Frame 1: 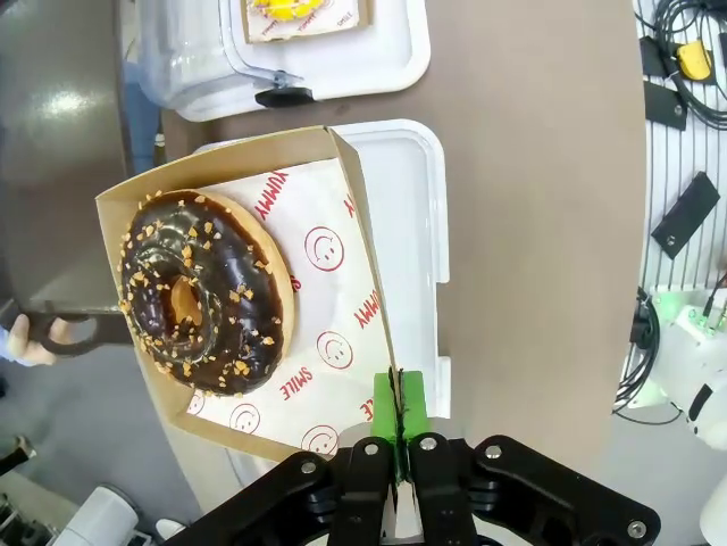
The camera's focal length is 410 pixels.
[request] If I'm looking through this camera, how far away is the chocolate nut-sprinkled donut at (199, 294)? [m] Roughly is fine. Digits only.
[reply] 0.15
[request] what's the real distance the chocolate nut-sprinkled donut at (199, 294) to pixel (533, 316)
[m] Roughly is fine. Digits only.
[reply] 0.43
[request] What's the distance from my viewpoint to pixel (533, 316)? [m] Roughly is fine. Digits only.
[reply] 0.48
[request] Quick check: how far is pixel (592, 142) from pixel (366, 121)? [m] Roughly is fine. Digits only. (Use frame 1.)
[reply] 0.26
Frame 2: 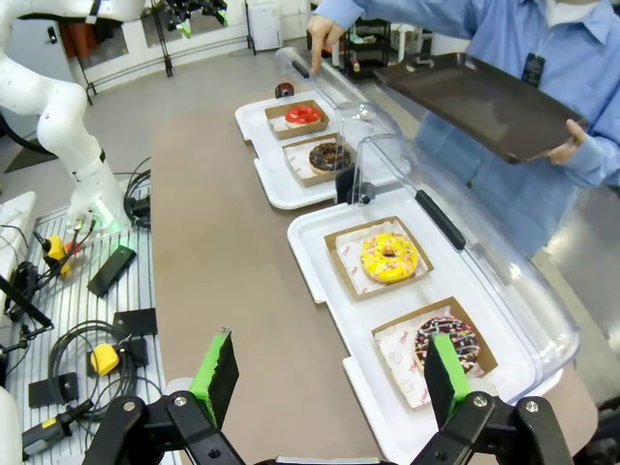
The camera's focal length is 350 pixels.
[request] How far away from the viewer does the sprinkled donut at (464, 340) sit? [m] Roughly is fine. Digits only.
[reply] 0.44
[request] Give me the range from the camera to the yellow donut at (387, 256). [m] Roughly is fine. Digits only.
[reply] 0.56
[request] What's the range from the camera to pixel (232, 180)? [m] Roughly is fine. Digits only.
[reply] 0.75
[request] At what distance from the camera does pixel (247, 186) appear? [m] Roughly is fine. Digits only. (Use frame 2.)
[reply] 0.74
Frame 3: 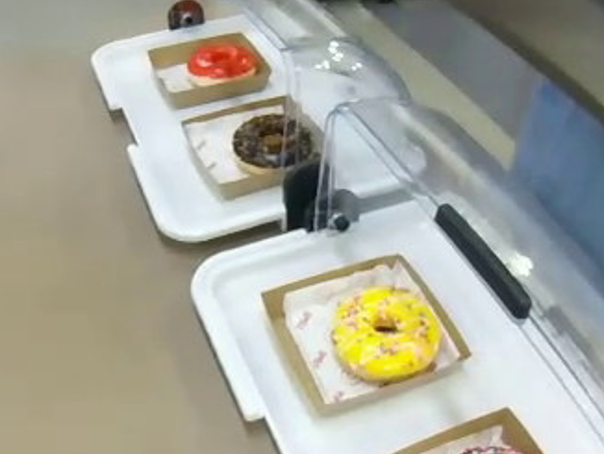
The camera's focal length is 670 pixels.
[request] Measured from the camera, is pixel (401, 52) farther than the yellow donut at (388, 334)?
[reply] yes
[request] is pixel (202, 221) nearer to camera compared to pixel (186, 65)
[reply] yes
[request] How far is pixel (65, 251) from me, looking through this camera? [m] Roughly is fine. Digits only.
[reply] 0.67
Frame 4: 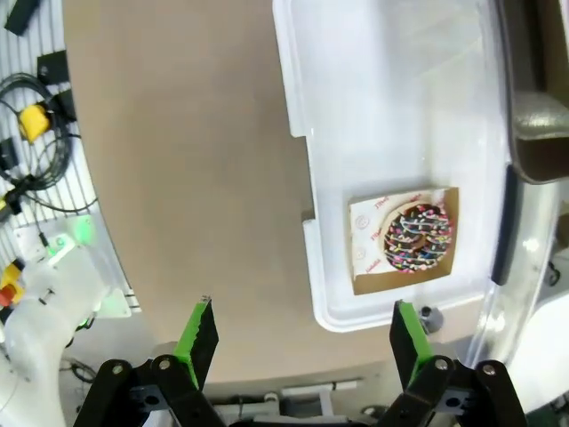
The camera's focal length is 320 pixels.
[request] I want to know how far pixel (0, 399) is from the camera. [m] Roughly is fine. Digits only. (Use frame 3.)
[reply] 0.53
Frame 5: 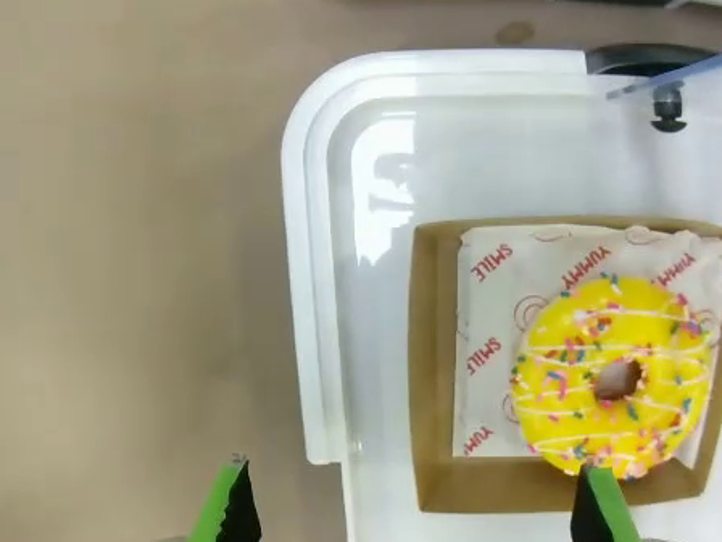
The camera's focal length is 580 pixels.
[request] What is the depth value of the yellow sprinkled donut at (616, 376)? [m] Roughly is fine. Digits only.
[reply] 0.24
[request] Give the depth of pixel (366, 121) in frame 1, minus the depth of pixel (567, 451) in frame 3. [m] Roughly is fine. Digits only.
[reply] -0.07
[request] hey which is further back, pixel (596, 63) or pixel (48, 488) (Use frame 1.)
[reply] pixel (48, 488)
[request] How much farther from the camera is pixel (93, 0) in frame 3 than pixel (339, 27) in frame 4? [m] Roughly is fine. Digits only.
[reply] 2.93
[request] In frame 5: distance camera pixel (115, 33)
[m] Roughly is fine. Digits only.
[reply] 0.26
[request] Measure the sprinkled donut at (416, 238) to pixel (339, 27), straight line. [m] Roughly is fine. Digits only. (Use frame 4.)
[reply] 0.26
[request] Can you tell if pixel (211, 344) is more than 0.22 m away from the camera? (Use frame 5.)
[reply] yes
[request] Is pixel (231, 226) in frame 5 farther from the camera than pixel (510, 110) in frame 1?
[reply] no
